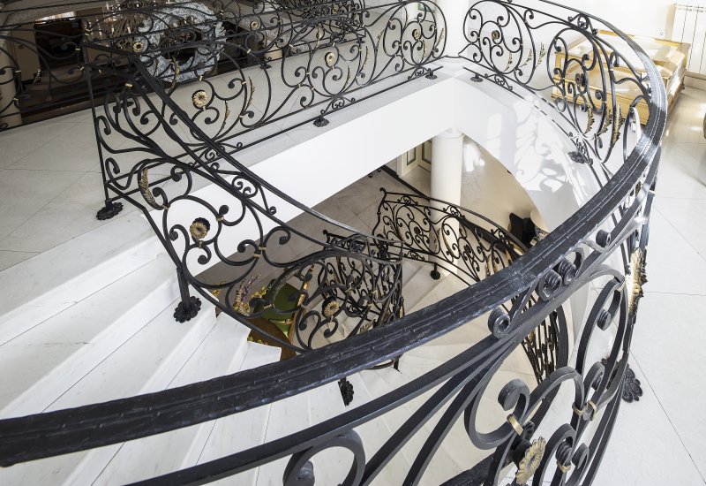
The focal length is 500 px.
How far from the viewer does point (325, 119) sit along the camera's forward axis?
15.5ft

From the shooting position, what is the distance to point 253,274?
961 centimetres

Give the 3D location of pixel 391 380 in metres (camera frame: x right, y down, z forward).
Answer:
(0.33, 1.19, 4.36)

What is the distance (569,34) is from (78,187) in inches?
281

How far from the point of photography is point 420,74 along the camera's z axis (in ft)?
19.0

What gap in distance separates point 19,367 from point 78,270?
63 centimetres

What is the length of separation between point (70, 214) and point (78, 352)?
4.14 ft

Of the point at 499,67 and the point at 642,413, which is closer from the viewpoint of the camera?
the point at 642,413

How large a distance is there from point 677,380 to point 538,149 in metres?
3.36

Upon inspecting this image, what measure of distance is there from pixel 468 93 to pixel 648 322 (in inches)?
152

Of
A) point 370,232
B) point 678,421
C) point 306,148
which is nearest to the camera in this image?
point 678,421

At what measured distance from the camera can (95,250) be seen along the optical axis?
3018 mm

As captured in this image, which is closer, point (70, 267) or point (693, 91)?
point (70, 267)

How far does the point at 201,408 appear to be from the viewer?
861mm

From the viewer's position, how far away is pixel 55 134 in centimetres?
448

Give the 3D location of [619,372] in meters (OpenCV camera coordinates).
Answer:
(0.94, 0.45, 1.77)

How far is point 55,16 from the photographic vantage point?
6902 mm

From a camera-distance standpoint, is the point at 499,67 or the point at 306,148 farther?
the point at 499,67

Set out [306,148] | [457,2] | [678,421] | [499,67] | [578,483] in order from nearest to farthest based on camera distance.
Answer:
[578,483]
[678,421]
[306,148]
[457,2]
[499,67]

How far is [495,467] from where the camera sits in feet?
4.10

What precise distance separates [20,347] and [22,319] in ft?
0.48

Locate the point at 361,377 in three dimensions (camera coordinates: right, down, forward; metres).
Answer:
(0.07, 1.07, 3.99)

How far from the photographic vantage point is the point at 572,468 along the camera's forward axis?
2.28m
